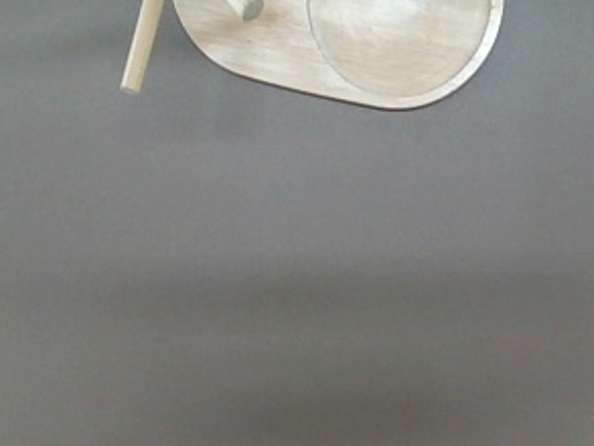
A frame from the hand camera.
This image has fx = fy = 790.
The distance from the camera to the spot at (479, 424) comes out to 565 millimetres.
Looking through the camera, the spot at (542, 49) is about 530 millimetres away.
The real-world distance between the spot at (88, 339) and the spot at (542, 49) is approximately 378 millimetres.
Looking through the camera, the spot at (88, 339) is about 583 millimetres away.
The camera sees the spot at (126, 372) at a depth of 584 millimetres.
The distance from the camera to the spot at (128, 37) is 553 millimetres.
